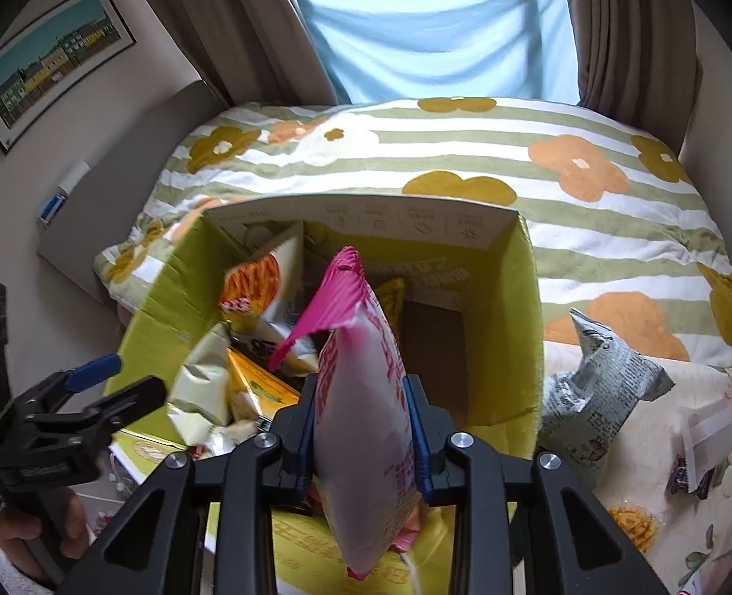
[request] What's the depth to point (339,230)? (in m) Use a full sentence.
[reply] Point (339,230) appears at a camera distance of 0.252 m.
[request] Work out how far point (602,318) is from the camera's viewpoint. (in m) Use a full sentence.
[reply] In camera coordinates, point (602,318) has a depth of 0.353 m.
[request] camera distance: point (438,116) less than point (164,430)? Yes or no?
[reply] No.
